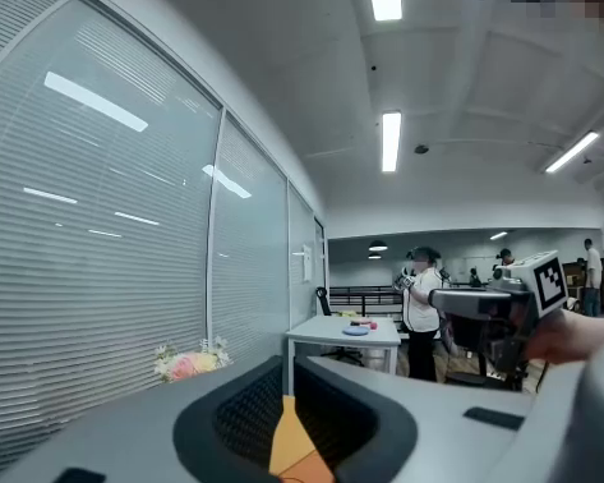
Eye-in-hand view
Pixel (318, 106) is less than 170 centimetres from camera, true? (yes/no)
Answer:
no
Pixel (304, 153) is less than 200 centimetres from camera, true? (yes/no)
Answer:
no
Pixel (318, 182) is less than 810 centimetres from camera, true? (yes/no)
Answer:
yes
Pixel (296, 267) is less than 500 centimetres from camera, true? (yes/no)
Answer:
yes
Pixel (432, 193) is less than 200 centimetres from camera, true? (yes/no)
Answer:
no
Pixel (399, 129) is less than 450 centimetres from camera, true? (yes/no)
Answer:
yes
